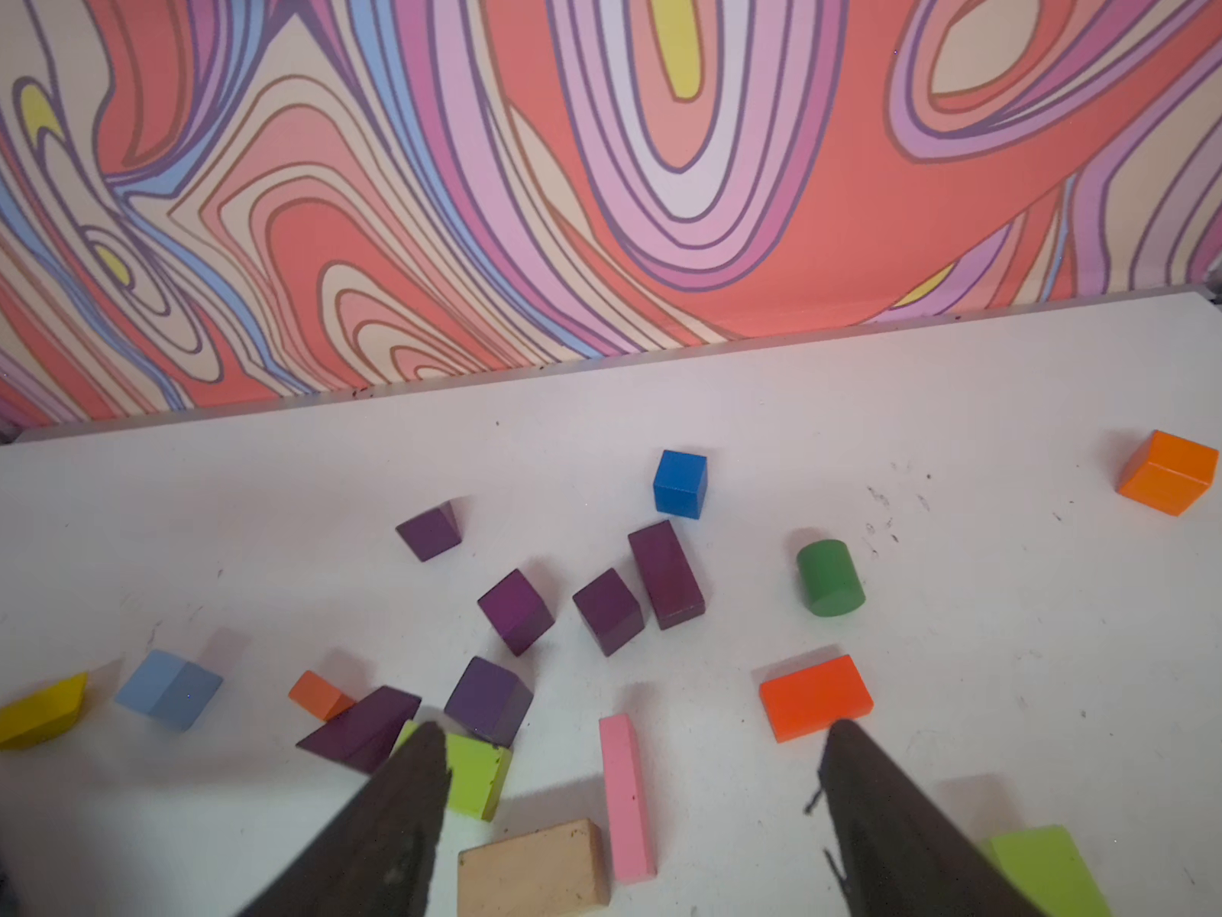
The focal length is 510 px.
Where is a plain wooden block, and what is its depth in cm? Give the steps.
Location: (538, 873)
Endpoints: (458, 886), (603, 861)
Span in pixels = √((603 − 458)² + (886 − 861)²) = 147 px
Physical span ≈ 6.4 cm
Depth = focal length × physical span ÷ span in pixels = 510 × 6.4 ÷ 147 = 22.2 cm
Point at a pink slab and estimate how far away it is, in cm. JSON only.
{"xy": [635, 867], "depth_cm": 21.9}
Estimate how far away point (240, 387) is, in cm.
52.1
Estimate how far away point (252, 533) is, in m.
0.402
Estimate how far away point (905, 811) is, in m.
0.071
